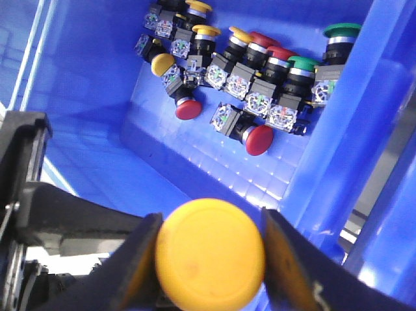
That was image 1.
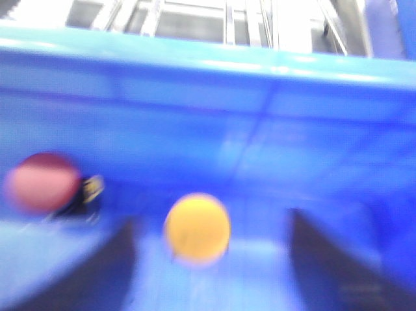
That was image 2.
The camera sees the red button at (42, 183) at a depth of 18.7 centimeters.
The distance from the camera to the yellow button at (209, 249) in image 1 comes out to 10.1 centimeters.
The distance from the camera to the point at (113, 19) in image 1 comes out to 49.1 centimeters.
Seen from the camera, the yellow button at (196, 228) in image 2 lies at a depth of 18.4 centimeters.
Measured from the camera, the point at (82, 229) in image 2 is 24.6 centimeters away.
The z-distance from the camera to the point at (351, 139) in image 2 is 17.4 centimeters.
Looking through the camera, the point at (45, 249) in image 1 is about 13.1 centimeters away.
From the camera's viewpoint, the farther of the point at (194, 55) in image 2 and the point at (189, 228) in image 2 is the point at (189, 228) in image 2.
